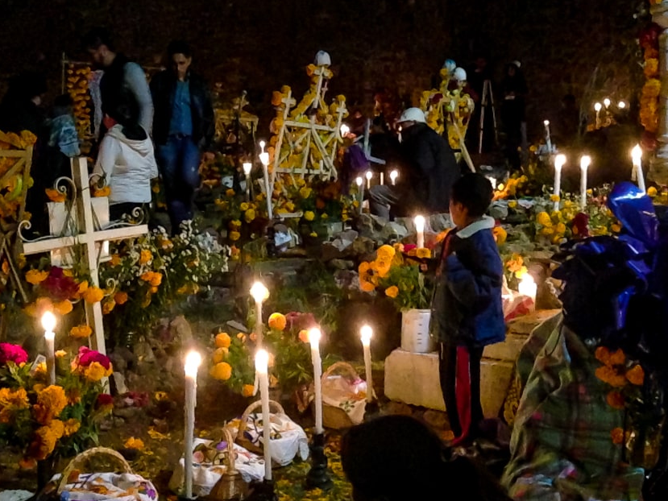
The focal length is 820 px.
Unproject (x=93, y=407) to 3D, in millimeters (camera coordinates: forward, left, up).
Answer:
(3688, 1085, -708)

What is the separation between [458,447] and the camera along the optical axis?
13.5ft

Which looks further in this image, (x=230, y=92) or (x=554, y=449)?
(x=230, y=92)

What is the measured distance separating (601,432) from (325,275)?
328 centimetres

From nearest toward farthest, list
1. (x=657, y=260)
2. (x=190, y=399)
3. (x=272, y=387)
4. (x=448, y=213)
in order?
(x=657, y=260) → (x=190, y=399) → (x=272, y=387) → (x=448, y=213)

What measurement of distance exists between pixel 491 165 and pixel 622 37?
13.0ft

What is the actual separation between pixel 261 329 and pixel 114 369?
3.60 feet

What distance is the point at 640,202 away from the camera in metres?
2.73

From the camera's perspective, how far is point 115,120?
20.8 feet

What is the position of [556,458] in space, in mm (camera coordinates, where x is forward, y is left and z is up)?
(3327, -893, -837)

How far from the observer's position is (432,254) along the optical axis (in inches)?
186

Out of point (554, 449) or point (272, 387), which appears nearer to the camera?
point (554, 449)

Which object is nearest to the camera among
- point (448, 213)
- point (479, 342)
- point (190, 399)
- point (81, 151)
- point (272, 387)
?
point (190, 399)

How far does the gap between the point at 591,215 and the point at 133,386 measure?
3.93 m

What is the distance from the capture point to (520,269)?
213 inches

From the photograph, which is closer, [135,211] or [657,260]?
[657,260]

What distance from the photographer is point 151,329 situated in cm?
535

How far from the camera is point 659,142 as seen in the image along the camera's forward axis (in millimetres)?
4235

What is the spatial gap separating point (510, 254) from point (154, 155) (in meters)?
2.84

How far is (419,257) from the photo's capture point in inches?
177

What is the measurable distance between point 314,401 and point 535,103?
11349 millimetres

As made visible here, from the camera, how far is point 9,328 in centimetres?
514

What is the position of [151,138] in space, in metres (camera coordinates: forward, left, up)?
(6.44, 1.44, 0.88)
